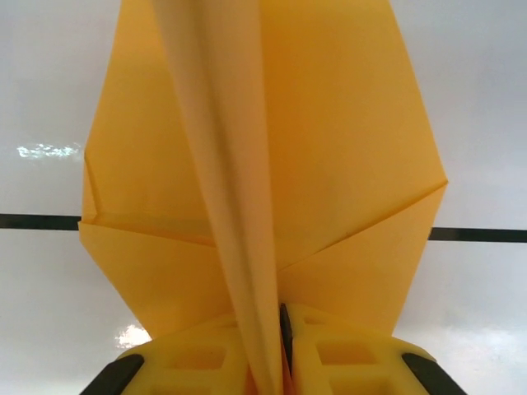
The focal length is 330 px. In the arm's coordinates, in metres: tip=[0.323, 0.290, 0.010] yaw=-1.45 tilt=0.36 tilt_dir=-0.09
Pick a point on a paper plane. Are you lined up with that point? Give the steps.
Paper plane: at (328, 123)
Spot straight below the gripper: (270, 320)
Offset right in the picture ~ 0.016 m
Offset up in the picture ~ 0.055 m
Picture right, in the arm's axes = (cos(yaw), sin(yaw)) = (cos(-1.45), sin(-1.45)) = (0.121, -0.993)
Picture up, in the arm's axes = (-sin(yaw), cos(yaw)) = (0.993, 0.121)
Move = offset right * picture right + offset up * picture up = 0.016 * (0.121, -0.993) + 0.055 * (0.993, 0.121) = (0.057, -0.009) m
Target = tip + move = (0.323, 0.290) + (0.057, -0.009) = (0.380, 0.281) m
Distance to move = sqrt(0.057**2 + (-0.009)**2) = 0.058 m
Lined up (within 0.02 m)? 0.058 >= 0.02, so no
